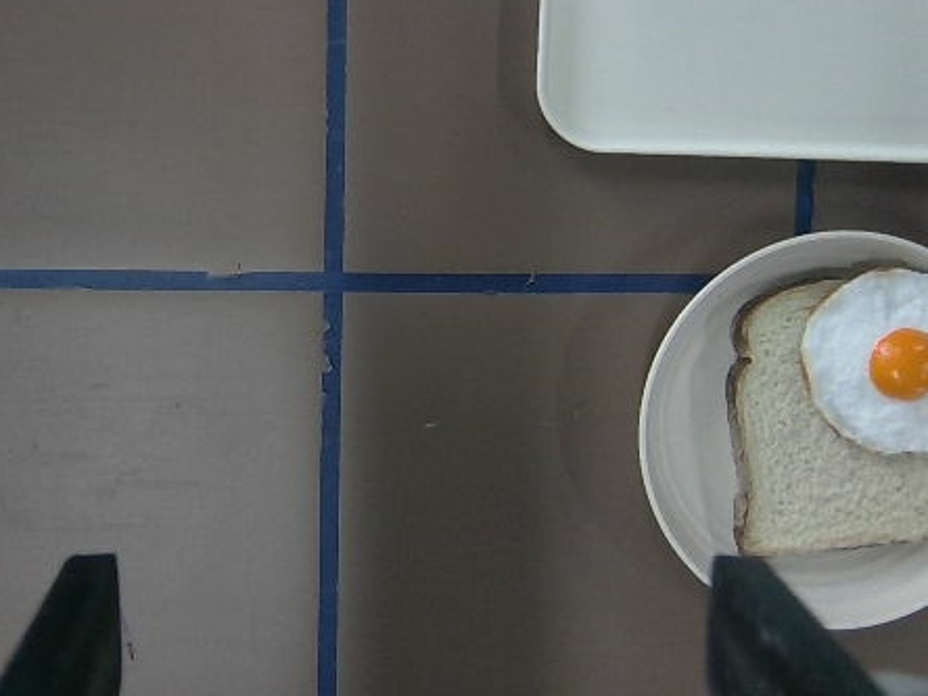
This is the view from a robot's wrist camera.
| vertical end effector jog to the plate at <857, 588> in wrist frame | down: 6.3 inches |
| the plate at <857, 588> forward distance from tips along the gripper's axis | 12.4 inches |
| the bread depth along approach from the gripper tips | 12.3 inches |
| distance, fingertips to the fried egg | 15.9 inches |
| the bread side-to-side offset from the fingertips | right: 8.9 inches |
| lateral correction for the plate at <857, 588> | right |
